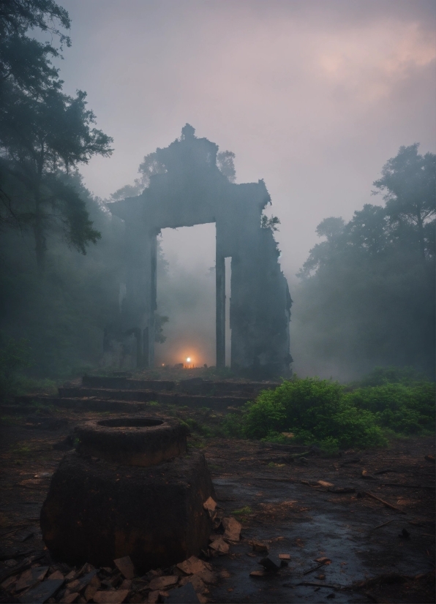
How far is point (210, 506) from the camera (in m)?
3.414
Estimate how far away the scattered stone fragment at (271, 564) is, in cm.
285.0
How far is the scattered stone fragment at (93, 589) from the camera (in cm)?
252.5
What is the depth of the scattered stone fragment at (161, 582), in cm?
262.7
